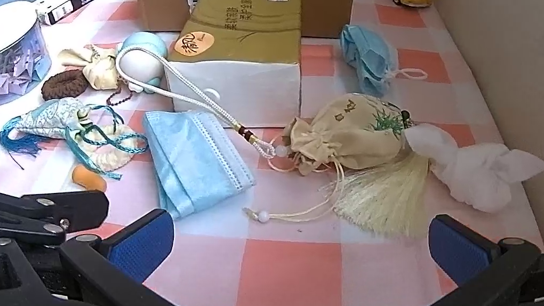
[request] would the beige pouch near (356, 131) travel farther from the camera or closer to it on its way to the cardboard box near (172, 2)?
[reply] Farther.
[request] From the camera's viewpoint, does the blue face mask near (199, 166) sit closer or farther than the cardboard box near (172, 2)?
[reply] Closer.
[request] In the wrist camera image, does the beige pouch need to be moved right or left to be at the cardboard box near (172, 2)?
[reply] Left.
